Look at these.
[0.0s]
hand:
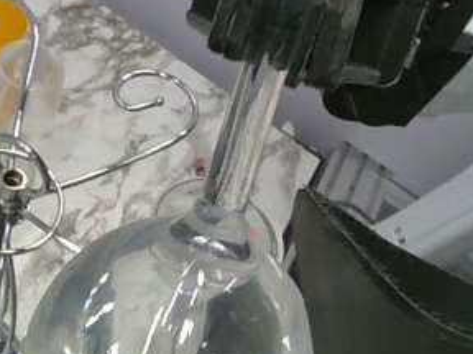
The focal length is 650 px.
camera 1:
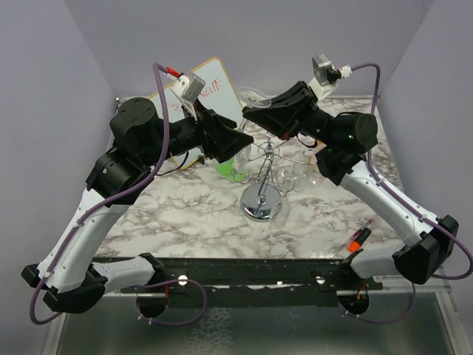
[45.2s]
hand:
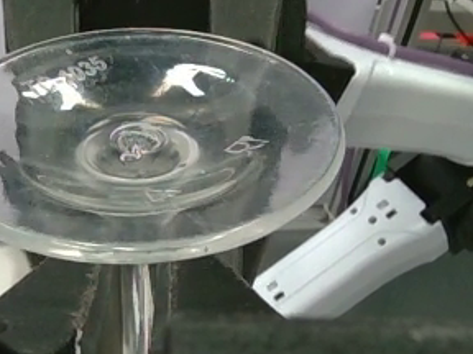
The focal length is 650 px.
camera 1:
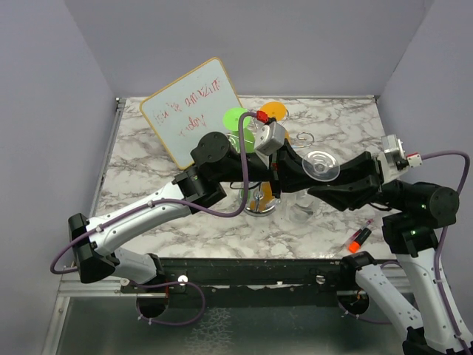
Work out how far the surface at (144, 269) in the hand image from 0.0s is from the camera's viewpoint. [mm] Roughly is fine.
120 millimetres
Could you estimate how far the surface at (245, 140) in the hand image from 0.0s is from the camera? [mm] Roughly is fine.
117 millimetres
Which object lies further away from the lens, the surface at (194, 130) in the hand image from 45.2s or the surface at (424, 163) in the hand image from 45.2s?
The surface at (424, 163) in the hand image from 45.2s
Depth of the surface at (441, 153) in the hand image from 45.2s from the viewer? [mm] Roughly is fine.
435 millimetres
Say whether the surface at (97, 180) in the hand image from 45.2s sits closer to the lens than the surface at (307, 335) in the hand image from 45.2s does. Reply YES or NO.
NO
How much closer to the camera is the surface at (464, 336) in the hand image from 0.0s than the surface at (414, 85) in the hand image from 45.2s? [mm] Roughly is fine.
308 millimetres
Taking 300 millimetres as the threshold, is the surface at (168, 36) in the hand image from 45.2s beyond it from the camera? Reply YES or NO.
NO
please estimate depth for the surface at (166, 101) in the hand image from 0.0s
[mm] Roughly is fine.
835 millimetres
